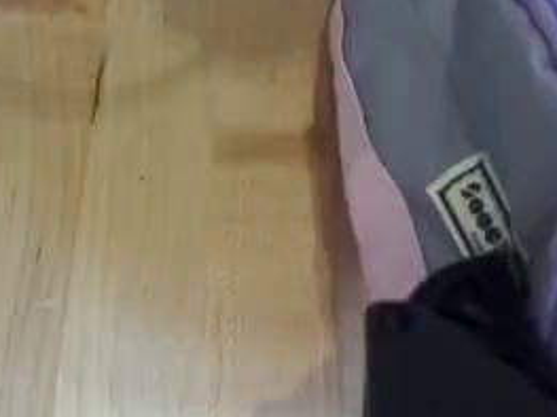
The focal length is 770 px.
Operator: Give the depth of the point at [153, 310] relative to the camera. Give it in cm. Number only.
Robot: 27.0
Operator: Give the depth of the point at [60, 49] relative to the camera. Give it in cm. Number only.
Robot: 30.7
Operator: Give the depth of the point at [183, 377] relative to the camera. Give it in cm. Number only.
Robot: 26.2
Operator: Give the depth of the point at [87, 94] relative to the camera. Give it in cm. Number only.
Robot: 30.1
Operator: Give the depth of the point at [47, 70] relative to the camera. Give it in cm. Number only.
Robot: 30.3
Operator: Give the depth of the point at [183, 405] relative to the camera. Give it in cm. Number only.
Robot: 25.9
